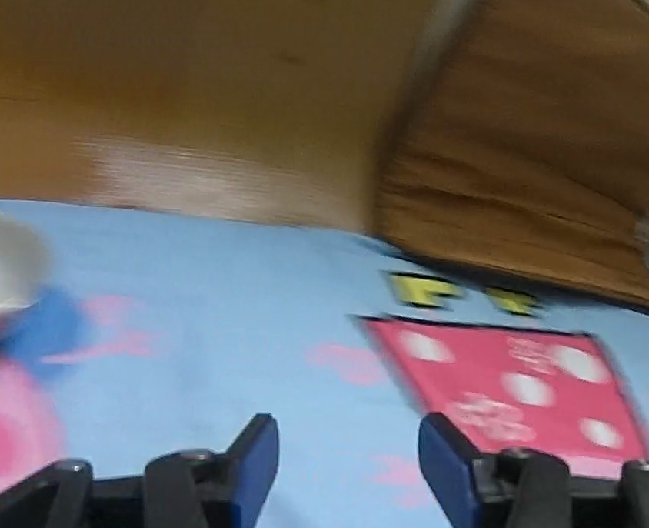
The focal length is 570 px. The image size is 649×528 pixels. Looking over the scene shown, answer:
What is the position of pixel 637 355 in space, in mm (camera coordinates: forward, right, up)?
(410, 253, -72)

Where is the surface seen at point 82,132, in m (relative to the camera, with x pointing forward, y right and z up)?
(0.381, -0.175, 0.096)

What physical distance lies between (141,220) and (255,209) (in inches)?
3.90

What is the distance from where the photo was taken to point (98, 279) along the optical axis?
0.981 feet

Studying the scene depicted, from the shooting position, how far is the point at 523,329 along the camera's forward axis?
0.393 meters

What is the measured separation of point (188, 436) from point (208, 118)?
0.863ft

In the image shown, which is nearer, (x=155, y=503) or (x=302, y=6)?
(x=155, y=503)

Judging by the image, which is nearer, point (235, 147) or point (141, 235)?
point (141, 235)

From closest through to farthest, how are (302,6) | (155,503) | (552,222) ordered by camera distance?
(155,503) → (302,6) → (552,222)

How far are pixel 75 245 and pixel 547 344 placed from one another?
12.69 inches

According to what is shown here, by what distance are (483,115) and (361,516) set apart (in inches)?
13.88

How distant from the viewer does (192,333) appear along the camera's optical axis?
28.8 cm

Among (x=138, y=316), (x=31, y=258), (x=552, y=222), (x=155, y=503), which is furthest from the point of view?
(x=552, y=222)

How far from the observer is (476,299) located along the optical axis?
415 millimetres

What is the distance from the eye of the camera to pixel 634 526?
7.0 cm

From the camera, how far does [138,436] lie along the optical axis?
0.731 ft

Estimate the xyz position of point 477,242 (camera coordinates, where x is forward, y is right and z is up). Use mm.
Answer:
(479, 131, 19)

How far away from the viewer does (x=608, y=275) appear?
0.507 m

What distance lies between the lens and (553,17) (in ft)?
1.360

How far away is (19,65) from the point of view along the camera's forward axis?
34.7 centimetres

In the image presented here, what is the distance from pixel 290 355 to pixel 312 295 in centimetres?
6.2

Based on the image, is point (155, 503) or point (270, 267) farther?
point (270, 267)

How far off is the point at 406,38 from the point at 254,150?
14.8 cm
